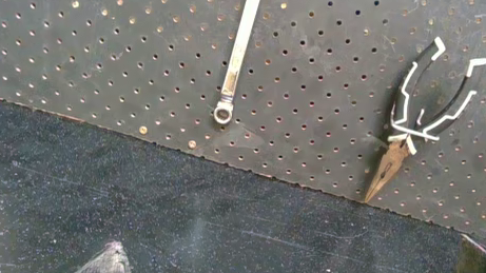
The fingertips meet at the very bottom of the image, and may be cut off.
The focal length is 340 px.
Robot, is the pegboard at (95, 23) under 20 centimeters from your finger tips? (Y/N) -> N
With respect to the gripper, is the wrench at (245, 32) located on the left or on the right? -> I'd say left.
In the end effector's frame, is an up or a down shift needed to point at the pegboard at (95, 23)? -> Move the gripper up.
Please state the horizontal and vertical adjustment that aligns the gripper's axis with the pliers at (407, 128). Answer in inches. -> It's 4.2 inches to the right and 2.7 inches down in the gripper's frame.
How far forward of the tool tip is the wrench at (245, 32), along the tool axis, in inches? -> 9.8 inches.
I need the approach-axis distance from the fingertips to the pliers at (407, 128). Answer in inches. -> About 9.3 inches, forward only.
